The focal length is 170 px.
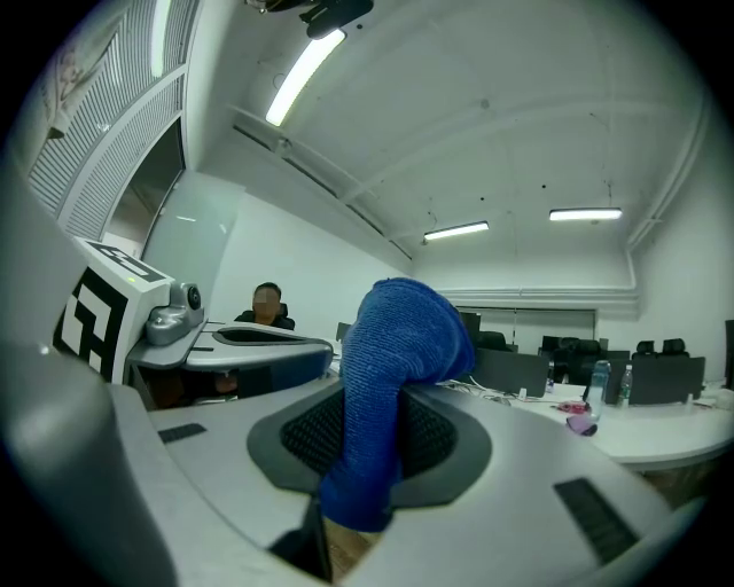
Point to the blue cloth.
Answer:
[384, 390]

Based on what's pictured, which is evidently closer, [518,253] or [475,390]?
[475,390]

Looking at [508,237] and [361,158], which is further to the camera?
[508,237]

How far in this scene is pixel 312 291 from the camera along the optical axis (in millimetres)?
2709

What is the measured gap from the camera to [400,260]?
459.6cm

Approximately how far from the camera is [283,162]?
7.733 ft

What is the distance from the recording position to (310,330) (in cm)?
265.7

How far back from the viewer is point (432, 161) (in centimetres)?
209.2

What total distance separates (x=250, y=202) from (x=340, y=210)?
5.474 feet

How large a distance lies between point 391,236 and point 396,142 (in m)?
2.220

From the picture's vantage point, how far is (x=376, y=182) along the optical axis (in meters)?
2.599

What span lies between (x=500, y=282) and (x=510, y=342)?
1245mm

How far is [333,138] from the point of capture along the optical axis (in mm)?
2049

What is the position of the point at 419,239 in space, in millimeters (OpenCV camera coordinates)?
(1265, -1397, 4213)

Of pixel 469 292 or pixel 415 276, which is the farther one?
pixel 415 276

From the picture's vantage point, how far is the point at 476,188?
229.8 cm

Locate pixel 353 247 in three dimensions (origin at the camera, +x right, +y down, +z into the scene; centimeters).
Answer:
(-31.5, -93.7, 339.2)

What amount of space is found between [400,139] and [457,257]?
290.8 cm
